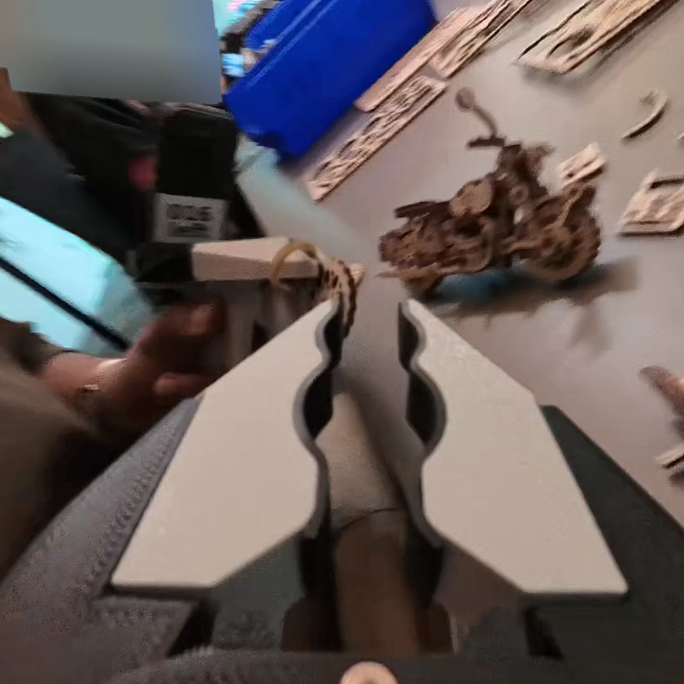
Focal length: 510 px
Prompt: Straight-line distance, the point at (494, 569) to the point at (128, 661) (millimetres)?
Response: ~44 mm

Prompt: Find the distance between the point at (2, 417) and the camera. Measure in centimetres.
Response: ~26.4 cm

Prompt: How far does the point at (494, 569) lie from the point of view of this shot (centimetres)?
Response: ~6.4 cm

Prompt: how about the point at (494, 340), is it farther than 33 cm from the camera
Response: no

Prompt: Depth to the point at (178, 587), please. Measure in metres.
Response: ~0.065 m

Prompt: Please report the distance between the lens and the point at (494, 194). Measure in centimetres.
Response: ~23.2 cm

